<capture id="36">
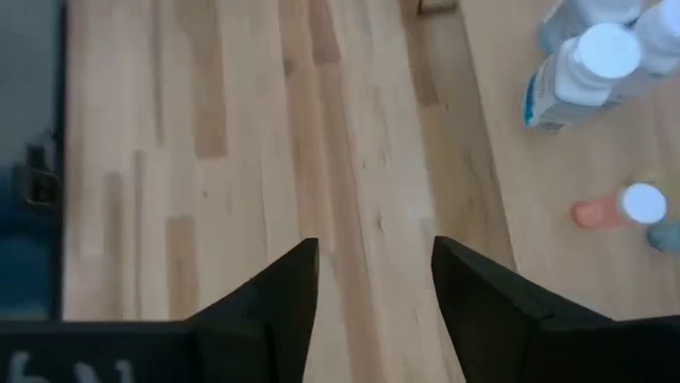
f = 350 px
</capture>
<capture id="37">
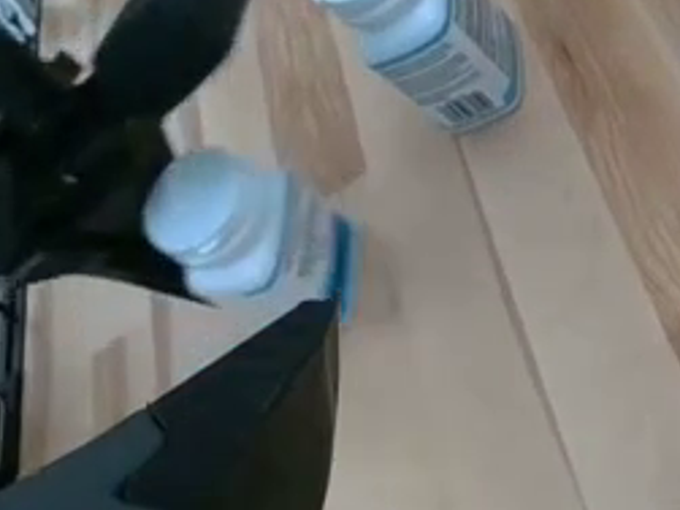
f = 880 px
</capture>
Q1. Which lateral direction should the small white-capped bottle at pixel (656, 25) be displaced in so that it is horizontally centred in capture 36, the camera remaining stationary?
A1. Left

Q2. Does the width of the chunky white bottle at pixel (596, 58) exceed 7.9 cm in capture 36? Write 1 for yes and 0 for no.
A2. 0

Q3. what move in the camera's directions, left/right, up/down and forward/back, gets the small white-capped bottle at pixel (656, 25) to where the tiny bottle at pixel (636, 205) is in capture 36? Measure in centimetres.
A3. Left 1.5 cm, down 12.0 cm, back 0.2 cm

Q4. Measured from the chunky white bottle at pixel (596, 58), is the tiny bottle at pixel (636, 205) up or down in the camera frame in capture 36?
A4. Down

